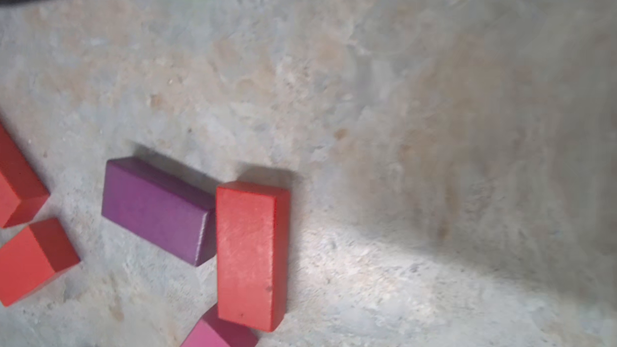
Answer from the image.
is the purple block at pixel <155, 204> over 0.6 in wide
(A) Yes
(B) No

(A) Yes

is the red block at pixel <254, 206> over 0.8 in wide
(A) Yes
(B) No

(A) Yes

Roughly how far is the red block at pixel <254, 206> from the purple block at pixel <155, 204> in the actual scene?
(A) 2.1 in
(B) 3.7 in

(A) 2.1 in

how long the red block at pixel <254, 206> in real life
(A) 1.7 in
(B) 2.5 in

(B) 2.5 in

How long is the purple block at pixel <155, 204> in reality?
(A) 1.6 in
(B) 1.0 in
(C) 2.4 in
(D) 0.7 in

(C) 2.4 in

